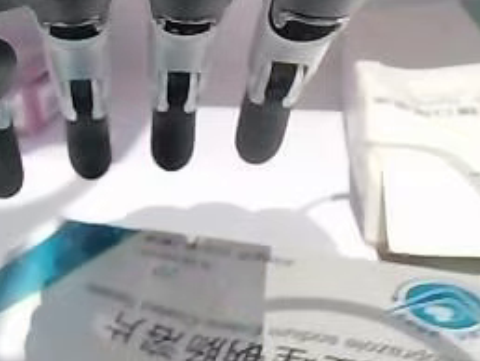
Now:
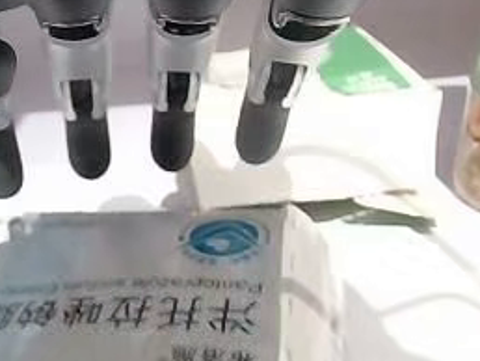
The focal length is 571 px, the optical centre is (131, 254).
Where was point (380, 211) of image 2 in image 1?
out of view
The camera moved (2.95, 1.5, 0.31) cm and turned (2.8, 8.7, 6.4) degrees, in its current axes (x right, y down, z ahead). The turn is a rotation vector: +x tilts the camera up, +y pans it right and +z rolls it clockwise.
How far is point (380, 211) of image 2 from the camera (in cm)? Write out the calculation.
Same point in image 1: out of view, so can't triangulate
Estimated depth ~ 18.3 cm
